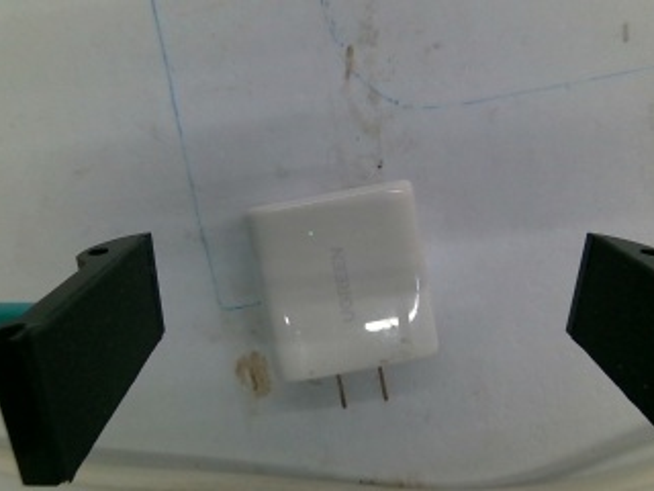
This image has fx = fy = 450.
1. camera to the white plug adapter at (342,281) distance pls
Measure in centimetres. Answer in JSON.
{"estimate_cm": 12.9}
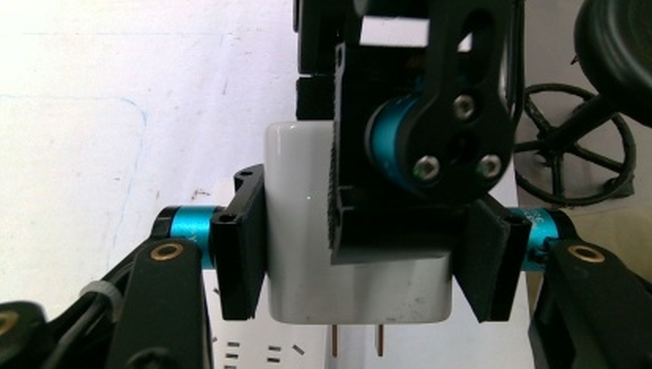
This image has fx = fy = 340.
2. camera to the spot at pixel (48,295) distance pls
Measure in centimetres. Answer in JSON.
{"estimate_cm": 24.7}
